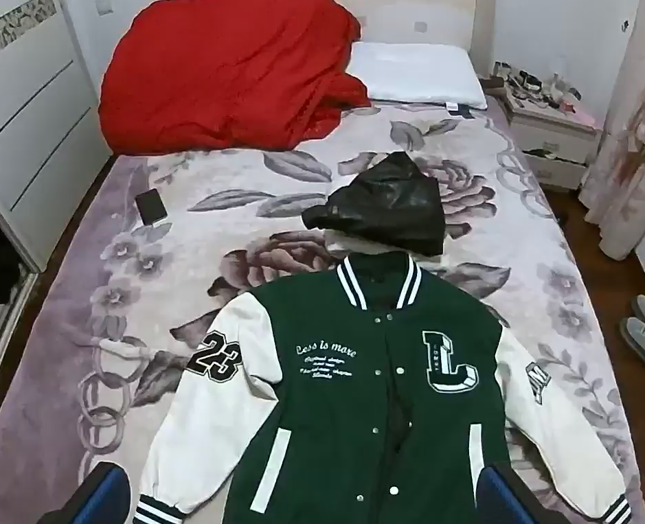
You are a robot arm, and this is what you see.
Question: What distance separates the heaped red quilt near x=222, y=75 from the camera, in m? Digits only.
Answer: 1.52

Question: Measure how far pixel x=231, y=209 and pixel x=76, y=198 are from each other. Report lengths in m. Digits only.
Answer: 1.48

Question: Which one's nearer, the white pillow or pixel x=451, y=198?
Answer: pixel x=451, y=198

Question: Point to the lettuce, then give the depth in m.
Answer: not in this picture

